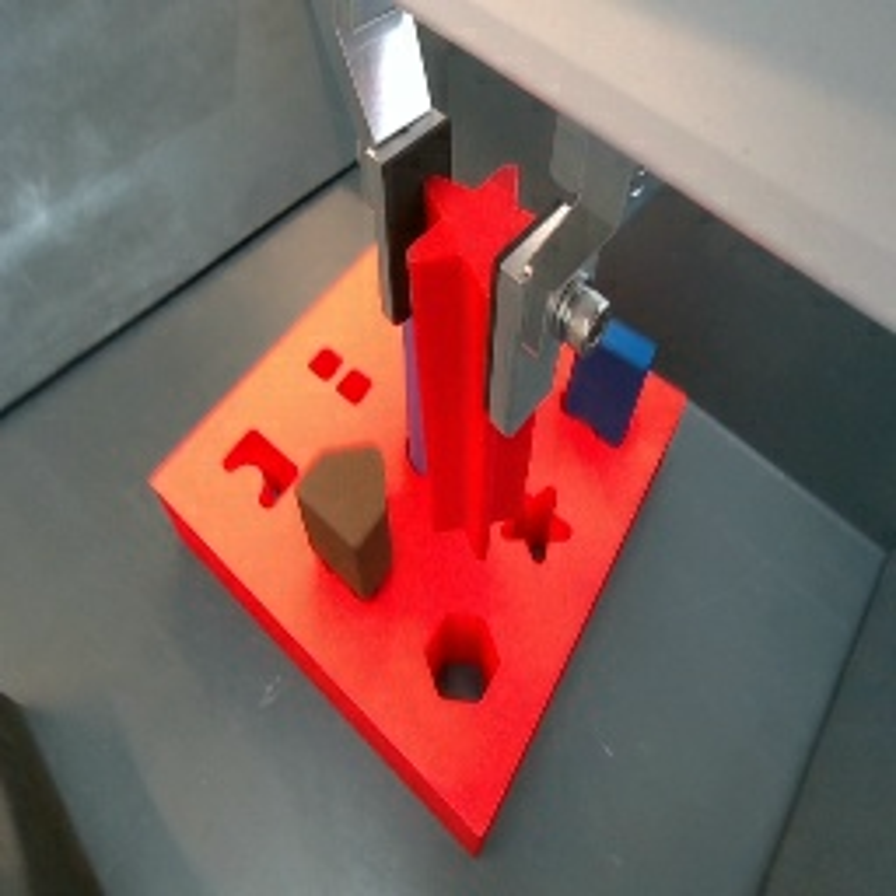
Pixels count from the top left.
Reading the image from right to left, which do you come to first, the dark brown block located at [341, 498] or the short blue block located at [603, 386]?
the short blue block
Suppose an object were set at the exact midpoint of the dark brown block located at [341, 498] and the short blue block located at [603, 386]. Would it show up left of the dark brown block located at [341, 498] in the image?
no
